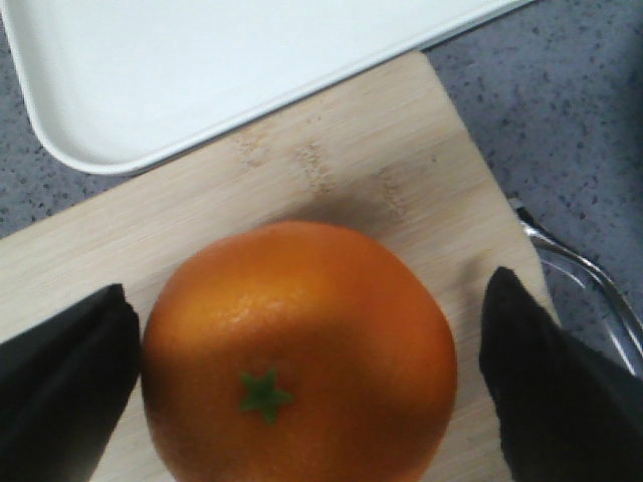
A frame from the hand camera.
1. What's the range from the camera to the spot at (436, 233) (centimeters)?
about 15.3cm
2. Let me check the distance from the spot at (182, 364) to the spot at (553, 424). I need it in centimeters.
about 6.8cm
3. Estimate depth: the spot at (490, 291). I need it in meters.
about 0.103m
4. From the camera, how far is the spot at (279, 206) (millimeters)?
about 161mm
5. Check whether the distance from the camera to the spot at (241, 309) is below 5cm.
no
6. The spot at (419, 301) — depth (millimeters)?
about 108mm
